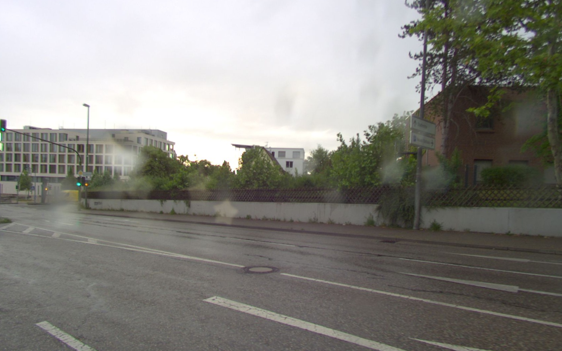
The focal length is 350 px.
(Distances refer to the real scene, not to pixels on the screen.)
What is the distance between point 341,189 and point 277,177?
20.6 ft

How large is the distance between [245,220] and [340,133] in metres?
6.81

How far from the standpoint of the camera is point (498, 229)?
12.1 meters

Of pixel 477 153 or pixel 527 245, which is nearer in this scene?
pixel 527 245

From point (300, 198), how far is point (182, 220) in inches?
298

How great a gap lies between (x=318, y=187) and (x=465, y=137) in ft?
45.8

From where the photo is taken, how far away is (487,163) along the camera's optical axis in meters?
26.2

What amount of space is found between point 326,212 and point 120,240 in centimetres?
889

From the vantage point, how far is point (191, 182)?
82.9 ft

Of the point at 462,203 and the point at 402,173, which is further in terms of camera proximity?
the point at 402,173

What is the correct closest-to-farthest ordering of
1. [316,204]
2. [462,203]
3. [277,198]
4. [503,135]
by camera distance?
[462,203]
[316,204]
[277,198]
[503,135]

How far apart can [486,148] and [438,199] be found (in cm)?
1559

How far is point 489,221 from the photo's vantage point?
40.2ft

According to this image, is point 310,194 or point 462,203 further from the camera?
point 310,194

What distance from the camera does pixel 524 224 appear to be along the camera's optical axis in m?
11.7

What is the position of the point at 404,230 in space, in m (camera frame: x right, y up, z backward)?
(4.73, -2.08, -13.72)

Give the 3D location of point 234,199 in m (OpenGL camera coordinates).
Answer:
(-2.72, -1.35, -20.05)

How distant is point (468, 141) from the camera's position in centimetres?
2608

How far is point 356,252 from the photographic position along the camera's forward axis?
1505 centimetres

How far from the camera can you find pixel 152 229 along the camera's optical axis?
15.9 metres

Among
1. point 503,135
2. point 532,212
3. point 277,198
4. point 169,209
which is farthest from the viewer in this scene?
point 503,135

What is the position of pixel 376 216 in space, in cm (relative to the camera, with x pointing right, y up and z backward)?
(393, -165, -1470)

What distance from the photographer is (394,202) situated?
14132 millimetres
